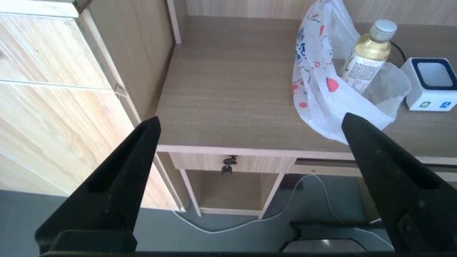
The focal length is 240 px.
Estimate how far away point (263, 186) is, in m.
0.95
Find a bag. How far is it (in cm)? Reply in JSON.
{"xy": [325, 97], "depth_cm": 45.5}
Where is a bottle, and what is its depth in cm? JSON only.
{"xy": [368, 56], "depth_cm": 43.8}
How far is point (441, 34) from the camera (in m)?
0.69
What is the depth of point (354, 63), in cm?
46.0
